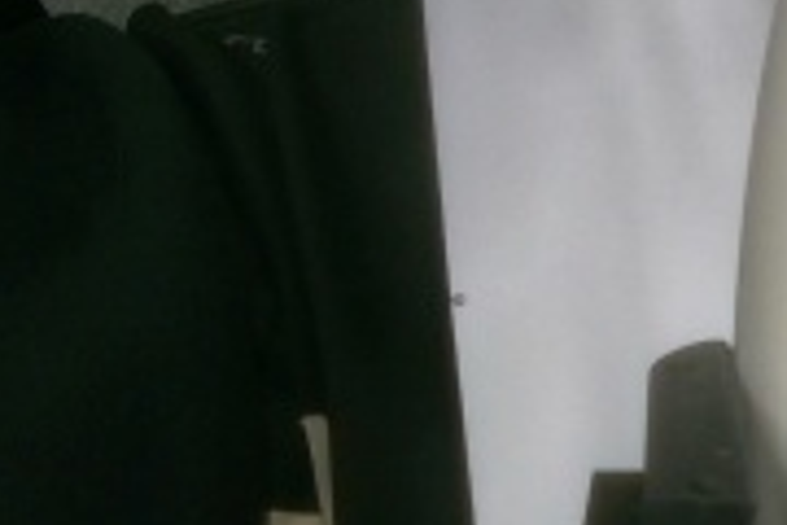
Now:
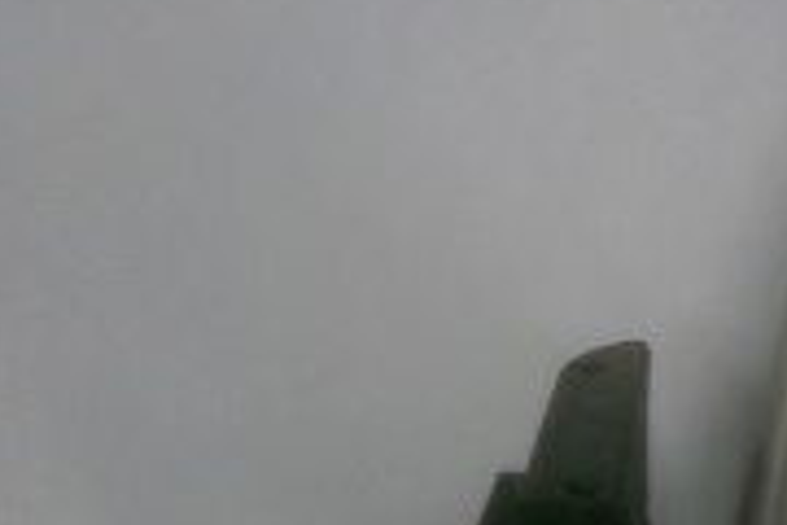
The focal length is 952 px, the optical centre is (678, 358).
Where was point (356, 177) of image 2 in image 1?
out of view
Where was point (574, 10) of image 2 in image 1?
out of view
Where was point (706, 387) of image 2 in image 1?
out of view
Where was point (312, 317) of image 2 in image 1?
out of view
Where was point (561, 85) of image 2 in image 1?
out of view
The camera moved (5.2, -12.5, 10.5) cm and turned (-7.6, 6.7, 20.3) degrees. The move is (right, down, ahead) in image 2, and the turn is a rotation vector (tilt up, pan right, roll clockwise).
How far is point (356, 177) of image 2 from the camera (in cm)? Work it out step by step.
Match in image 1: out of view, so can't triangulate
Estimated depth ~ 12.5 cm
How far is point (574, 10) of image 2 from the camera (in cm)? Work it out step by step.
Match in image 1: out of view, so can't triangulate
Estimated depth ~ 12.7 cm
